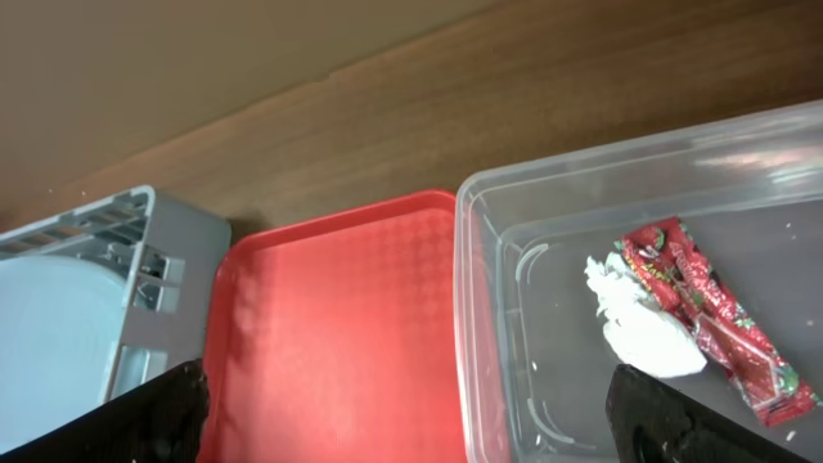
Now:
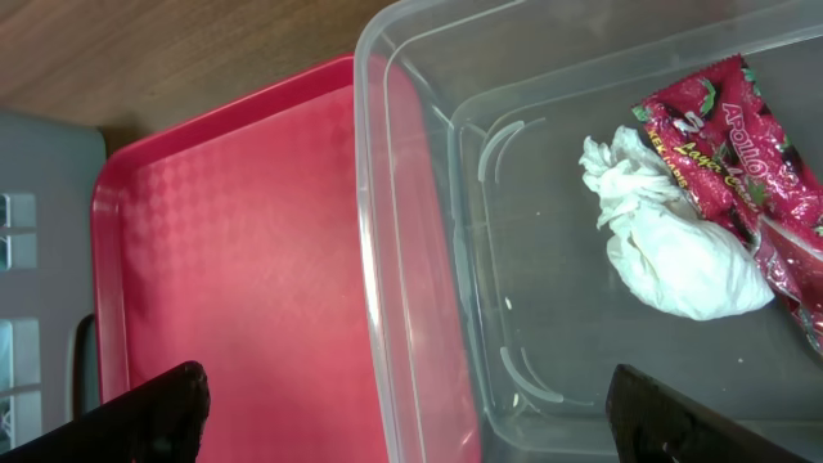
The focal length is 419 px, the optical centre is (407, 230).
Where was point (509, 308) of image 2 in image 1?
[535, 369]
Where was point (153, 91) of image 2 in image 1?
[276, 199]
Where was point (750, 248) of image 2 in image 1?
[692, 331]
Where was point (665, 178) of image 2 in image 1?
[638, 284]
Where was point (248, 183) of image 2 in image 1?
[344, 269]
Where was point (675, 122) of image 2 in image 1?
[640, 251]
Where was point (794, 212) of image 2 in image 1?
[720, 311]
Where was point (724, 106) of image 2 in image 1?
[671, 244]
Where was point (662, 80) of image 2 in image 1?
[637, 226]
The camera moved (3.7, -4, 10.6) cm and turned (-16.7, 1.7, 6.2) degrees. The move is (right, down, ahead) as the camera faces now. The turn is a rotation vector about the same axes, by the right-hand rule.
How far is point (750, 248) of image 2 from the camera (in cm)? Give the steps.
Same point in image 1: (692, 331)
Lens distortion: small
With the camera's turn undone = (692, 331) rotated by (16.7, -1.7, -6.2) degrees = (672, 177)
Parallax in x = 672 - 750 = -78 px
Pixels from centre = 672 - 407 = 265 px
Depth = (focal length * move right - pixels from centre * move ahead) / parallax = (419 * 3.7 - 265 * 10.6) / (-78) = (1550.3 - 2809) / (-78) = -1258.7 / (-78) = 16.1 cm
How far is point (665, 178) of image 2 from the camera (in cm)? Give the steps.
Same point in image 1: (638, 284)
Lens distortion: small
With the camera's turn undone = (638, 284) rotated by (16.7, -1.7, -6.2) degrees = (623, 137)
Parallax in x = 623 - 665 = -42 px
Pixels from centre = 623 - 407 = 216 px
Depth = (focal length * move right - pixels from centre * move ahead) / parallax = (419 * 3.7 - 216 * 10.6) / (-42) = (1550.3 - 2289.6) / (-42) = -739.3 / (-42) = 17.6 cm
